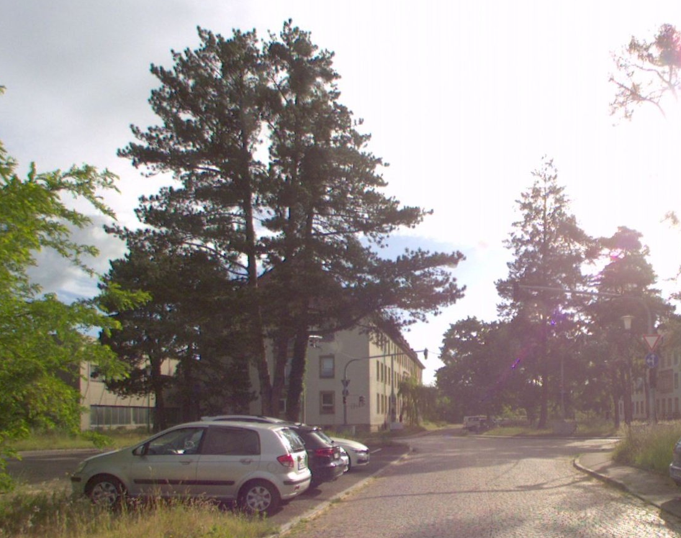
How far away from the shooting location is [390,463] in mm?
21536

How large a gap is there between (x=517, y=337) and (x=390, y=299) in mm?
25631

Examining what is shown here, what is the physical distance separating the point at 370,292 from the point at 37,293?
50.6 ft

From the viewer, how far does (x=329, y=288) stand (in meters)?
30.1

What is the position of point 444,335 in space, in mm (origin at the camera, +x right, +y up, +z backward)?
(12304, -7357, -69916)

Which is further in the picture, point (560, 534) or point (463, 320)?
point (463, 320)

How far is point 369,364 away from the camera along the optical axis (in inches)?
2329

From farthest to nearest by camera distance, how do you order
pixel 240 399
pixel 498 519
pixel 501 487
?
pixel 240 399
pixel 501 487
pixel 498 519

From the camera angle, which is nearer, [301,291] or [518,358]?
[301,291]

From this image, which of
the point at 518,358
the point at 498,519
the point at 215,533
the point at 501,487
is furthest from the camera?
the point at 518,358

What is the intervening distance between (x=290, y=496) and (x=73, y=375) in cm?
413

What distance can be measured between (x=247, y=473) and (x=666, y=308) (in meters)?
41.2

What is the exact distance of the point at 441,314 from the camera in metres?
29.9

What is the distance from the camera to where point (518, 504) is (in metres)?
9.83

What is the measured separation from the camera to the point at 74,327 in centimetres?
978

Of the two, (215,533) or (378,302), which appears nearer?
(215,533)

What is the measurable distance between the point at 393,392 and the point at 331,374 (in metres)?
15.4

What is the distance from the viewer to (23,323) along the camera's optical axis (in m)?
10.6

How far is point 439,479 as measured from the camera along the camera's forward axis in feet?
48.7

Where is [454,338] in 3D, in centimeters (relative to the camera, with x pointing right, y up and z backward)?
(1321, -756, -6876)

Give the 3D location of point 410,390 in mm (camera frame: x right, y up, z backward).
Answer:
(8922, -14900, -76009)

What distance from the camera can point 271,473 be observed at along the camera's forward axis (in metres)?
9.81

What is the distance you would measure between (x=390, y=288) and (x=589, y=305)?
26.2 m
